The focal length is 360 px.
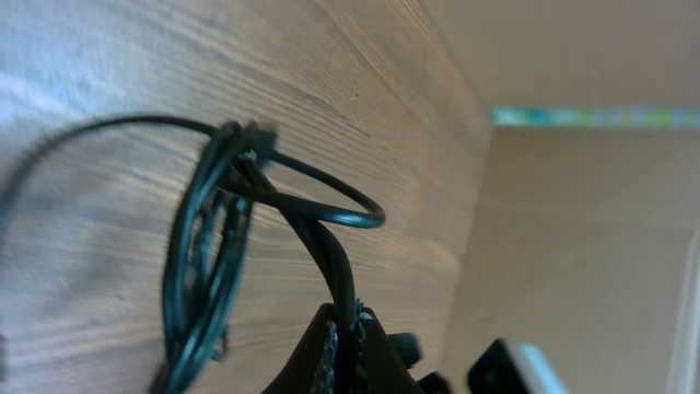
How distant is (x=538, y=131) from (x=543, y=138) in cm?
2.2

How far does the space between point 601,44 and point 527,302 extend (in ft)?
1.741

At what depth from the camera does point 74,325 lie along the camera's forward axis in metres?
0.278

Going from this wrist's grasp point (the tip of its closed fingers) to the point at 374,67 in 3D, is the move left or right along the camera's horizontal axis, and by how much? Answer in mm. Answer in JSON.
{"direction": "right", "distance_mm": 35}

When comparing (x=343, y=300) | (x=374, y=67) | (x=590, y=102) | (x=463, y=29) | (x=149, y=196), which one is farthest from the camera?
(x=590, y=102)

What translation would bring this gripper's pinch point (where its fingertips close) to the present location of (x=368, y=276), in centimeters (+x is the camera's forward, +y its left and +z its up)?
(48.8, -2.9, -9.5)

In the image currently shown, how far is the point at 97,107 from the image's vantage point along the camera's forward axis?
27.1 cm

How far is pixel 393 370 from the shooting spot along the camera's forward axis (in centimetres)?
6.1

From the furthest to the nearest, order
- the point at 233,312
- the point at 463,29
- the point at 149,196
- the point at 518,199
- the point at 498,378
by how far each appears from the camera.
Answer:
the point at 518,199 > the point at 463,29 > the point at 233,312 > the point at 149,196 > the point at 498,378

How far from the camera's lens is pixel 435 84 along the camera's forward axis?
0.667 meters

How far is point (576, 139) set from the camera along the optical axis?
81.7 cm

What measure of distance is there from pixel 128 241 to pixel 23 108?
120mm

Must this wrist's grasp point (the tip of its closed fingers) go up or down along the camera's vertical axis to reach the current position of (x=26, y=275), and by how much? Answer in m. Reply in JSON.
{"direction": "down", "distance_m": 0.022}

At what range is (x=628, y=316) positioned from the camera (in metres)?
0.683

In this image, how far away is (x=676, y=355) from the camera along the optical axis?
24.89 inches

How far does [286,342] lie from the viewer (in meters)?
0.459

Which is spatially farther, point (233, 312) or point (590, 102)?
point (590, 102)

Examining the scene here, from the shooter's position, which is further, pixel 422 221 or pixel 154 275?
pixel 422 221

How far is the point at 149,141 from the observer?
0.991 ft

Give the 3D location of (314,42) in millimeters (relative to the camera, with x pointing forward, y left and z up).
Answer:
(428, 44, 187)

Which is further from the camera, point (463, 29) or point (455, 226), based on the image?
point (455, 226)

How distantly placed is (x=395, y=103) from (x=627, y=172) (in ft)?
1.796

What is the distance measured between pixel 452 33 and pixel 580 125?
41.0 cm

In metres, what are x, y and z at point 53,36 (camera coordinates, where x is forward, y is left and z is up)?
(0.246, 0.208, 0.112)

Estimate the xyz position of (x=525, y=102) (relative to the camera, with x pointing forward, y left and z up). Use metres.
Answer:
(0.821, -0.405, 0.221)

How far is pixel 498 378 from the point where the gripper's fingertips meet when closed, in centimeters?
13.9

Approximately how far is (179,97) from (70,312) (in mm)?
196
